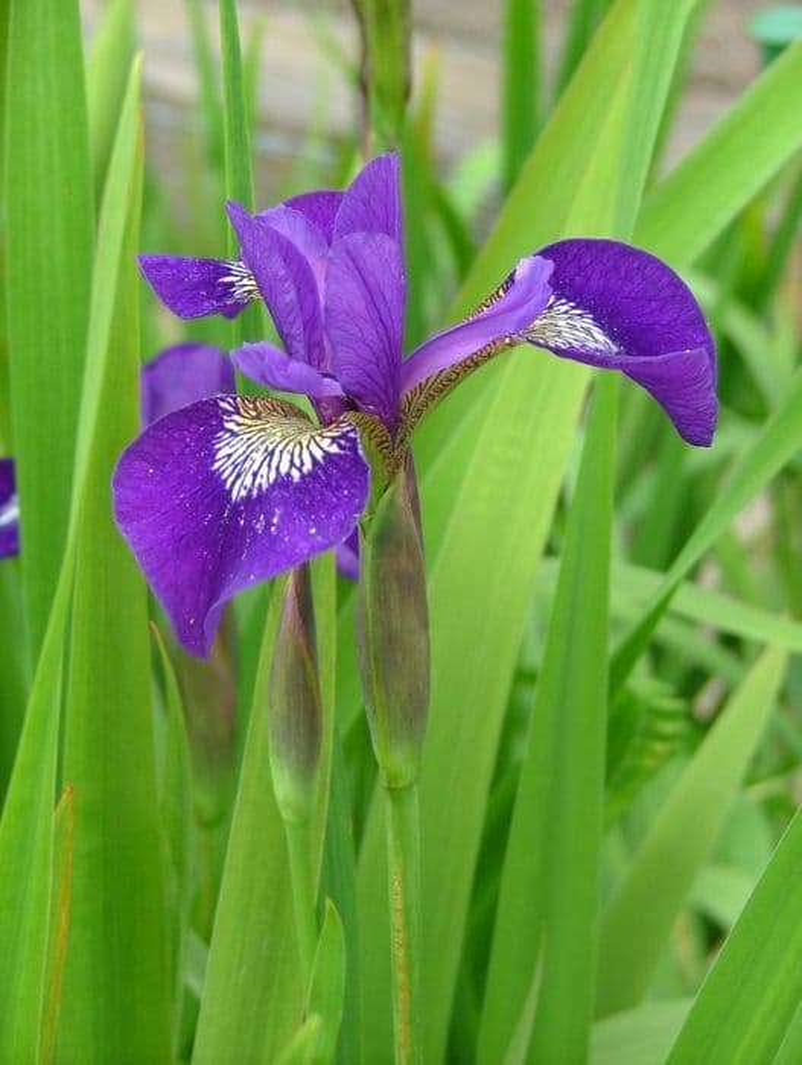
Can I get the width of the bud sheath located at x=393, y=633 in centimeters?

1.0 cm

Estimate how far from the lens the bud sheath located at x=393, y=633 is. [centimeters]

33.1 cm

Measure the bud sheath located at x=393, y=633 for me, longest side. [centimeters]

4.4 cm

